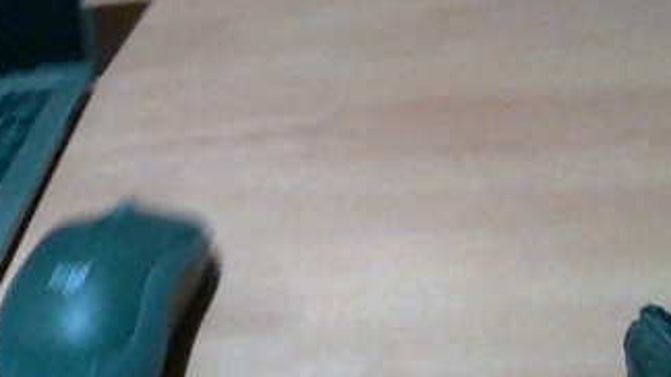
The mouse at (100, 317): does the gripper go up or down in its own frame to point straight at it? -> down
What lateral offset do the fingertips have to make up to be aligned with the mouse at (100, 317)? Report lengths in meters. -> 0.043 m to the left
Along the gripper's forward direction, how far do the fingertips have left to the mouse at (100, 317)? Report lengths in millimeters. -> 112 mm
